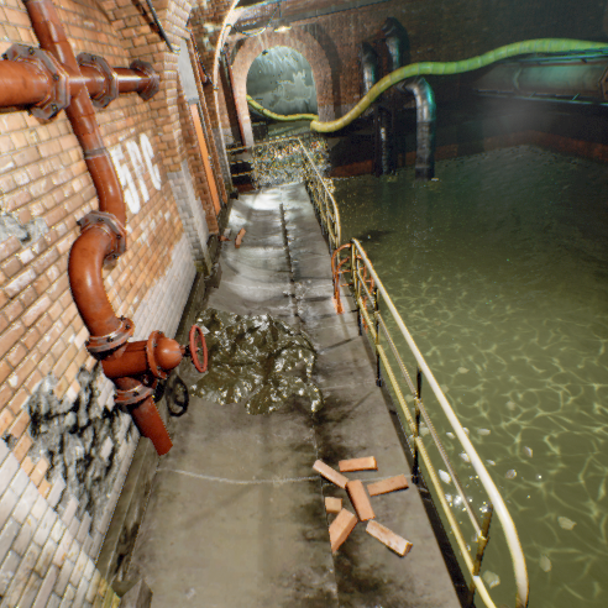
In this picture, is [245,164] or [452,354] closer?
[452,354]

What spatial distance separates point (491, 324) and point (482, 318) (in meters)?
0.67

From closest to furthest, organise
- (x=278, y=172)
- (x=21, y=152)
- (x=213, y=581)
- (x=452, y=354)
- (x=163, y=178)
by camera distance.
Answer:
(x=21, y=152), (x=213, y=581), (x=163, y=178), (x=452, y=354), (x=278, y=172)

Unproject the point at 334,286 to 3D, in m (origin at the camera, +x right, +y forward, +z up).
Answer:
(0.43, 6.10, 0.25)

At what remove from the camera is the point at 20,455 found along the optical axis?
181 centimetres

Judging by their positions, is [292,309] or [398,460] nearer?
[398,460]

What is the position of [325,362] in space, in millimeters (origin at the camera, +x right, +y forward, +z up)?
(249, 4861, -739)

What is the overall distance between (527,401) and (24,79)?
12249mm

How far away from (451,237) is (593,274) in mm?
5991

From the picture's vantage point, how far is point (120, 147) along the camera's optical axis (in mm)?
3875

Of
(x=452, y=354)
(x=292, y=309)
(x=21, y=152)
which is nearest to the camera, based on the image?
(x=21, y=152)

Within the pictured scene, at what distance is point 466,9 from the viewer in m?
17.7

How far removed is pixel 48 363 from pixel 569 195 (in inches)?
725

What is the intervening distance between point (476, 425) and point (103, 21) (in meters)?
10.8

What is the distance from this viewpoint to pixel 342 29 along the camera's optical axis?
57.5 ft

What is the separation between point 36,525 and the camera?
1.59m

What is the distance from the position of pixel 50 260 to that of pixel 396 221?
1822cm

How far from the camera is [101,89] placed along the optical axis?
325 cm

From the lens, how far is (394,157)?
16.9 m

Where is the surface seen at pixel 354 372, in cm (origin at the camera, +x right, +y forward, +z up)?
(57, 464, -82)

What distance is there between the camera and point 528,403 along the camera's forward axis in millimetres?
10956

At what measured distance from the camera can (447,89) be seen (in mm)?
19019

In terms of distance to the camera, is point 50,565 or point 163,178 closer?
point 50,565
